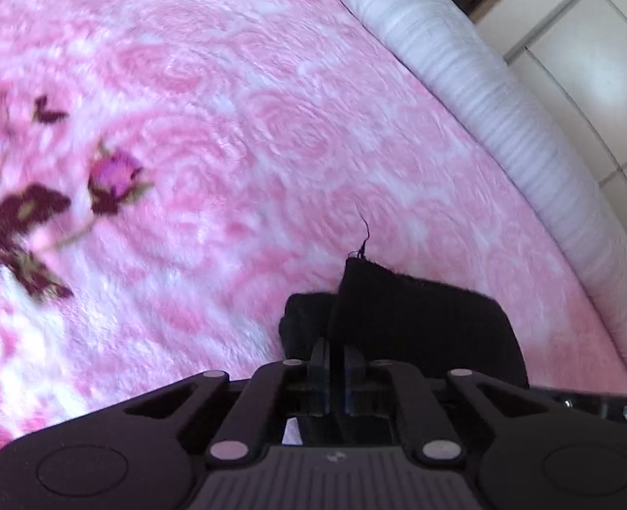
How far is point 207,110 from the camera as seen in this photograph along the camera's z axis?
254 millimetres

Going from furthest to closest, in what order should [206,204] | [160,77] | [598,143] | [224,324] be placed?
[598,143], [160,77], [206,204], [224,324]

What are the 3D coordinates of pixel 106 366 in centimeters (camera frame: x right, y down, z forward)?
(-8.8, 4.6, 13.1)

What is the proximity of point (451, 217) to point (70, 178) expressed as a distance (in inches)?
14.81

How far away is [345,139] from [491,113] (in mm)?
385

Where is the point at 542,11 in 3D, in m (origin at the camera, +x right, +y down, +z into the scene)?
(1.146, -1.266, 1.278)

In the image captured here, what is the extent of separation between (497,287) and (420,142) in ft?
0.720

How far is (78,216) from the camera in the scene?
155mm

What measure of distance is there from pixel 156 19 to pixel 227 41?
0.270 feet

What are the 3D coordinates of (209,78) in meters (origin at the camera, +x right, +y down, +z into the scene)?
(-0.090, -0.150, 0.276)

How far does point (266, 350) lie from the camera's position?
18.3cm

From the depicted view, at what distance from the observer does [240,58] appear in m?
0.325

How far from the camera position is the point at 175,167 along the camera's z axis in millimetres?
208

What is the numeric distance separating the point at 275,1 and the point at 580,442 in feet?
2.026

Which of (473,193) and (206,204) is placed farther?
(473,193)

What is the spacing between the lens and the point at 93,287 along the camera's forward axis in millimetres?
144

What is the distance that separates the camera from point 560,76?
1.400 metres

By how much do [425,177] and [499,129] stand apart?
0.283 metres

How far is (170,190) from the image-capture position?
198 millimetres

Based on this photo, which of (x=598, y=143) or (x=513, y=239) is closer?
(x=513, y=239)

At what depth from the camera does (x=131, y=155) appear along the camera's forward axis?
0.192m

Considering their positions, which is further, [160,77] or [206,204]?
[160,77]

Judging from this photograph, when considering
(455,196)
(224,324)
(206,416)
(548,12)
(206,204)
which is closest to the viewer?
(206,416)
